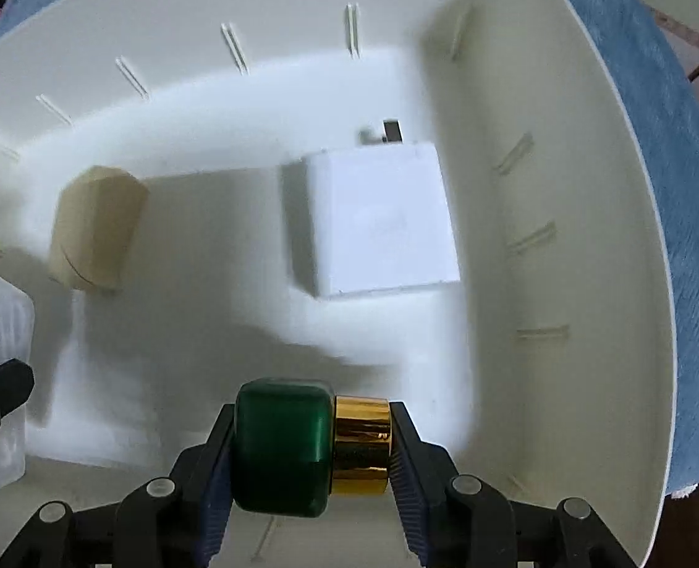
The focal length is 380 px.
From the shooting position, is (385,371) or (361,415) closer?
(361,415)

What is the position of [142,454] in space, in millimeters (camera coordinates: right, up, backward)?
(-100, -82, -152)

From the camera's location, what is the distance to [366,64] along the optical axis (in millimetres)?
174

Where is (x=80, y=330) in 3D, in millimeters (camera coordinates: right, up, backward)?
(-138, -21, -160)

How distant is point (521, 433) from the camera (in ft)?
0.486

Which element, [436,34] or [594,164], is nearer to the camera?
[594,164]

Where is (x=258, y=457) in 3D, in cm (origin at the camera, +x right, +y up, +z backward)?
(-2.3, -4.4, -8.7)

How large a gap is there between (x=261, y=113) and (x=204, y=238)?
0.223 ft

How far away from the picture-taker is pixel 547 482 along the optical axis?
127 mm

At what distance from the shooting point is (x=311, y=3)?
13.8 cm

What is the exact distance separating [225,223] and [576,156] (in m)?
0.144

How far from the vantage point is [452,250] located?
0.131 metres

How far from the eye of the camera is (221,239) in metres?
0.164

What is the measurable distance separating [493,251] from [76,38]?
219mm

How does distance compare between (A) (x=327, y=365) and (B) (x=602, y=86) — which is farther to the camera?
(A) (x=327, y=365)

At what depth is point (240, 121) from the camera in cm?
17.1

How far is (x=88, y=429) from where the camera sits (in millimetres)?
153

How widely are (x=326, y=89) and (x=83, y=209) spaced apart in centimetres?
13.0

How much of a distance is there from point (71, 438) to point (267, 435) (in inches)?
5.91

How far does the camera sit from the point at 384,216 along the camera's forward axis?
132 mm

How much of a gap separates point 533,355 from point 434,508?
0.101 meters
